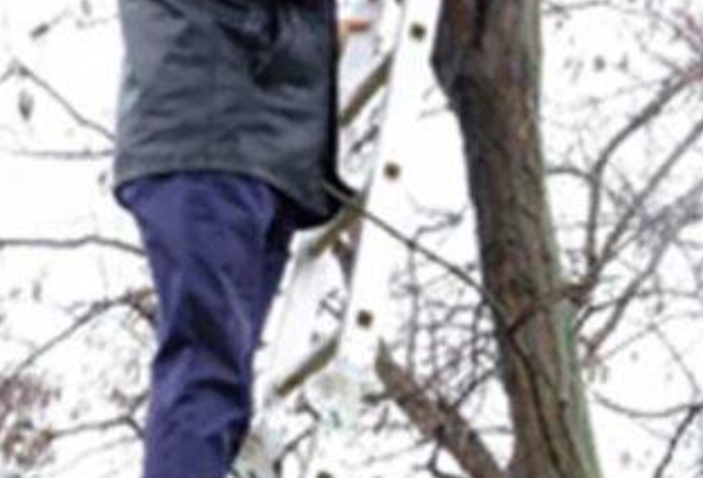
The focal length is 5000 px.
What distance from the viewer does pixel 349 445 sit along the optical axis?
24.6 ft

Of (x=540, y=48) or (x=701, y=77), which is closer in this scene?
(x=540, y=48)

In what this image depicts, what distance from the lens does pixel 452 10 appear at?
10.7 m

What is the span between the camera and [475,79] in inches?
421

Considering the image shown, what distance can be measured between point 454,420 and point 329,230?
4.46m

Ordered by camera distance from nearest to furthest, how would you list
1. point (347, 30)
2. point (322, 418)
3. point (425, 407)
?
point (322, 418)
point (347, 30)
point (425, 407)

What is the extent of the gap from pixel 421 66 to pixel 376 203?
489mm

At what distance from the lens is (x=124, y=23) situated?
8.14m

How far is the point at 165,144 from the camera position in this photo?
25.3 feet

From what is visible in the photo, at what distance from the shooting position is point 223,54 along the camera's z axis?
7.81 meters

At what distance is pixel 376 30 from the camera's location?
9181mm

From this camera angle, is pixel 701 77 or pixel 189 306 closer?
pixel 189 306

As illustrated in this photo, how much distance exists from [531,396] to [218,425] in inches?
125

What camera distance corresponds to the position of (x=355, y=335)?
25.2 feet

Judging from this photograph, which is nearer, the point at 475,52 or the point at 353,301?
the point at 353,301

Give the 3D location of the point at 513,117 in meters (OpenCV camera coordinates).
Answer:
(0.34, -0.26, 10.68)

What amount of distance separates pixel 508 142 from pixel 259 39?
2855mm

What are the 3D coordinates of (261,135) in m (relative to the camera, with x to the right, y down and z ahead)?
(-0.14, -0.16, 7.78)

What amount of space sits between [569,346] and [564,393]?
0.16 m

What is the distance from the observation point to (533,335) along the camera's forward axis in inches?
418

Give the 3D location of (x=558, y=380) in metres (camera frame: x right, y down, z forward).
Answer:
(0.44, 0.30, 10.64)

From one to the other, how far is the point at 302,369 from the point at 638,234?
4504 millimetres

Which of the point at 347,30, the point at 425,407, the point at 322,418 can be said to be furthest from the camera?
the point at 425,407
